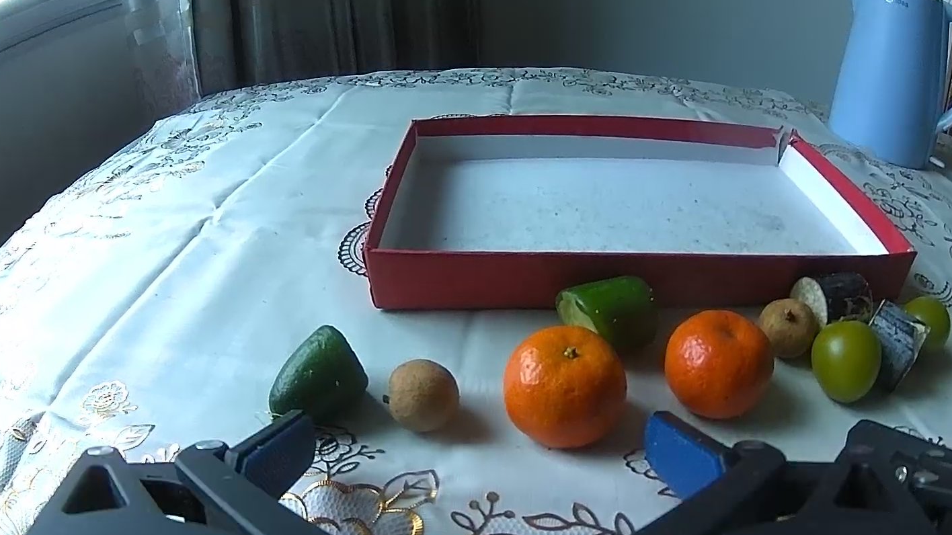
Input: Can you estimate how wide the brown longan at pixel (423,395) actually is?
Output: A grasp on the brown longan at pixel (423,395) requires a jaw opening of about 2.5 cm.
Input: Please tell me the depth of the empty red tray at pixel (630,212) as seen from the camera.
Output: The camera is separated from the empty red tray at pixel (630,212) by 30.4 cm.
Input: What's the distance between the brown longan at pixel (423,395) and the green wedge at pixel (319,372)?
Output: The distance separating the brown longan at pixel (423,395) and the green wedge at pixel (319,372) is roughly 3.9 cm.
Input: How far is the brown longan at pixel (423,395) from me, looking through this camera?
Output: Seen from the camera, the brown longan at pixel (423,395) lies at a depth of 16.8 cm.
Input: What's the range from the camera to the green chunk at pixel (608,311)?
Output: Seen from the camera, the green chunk at pixel (608,311) lies at a depth of 19.1 cm.
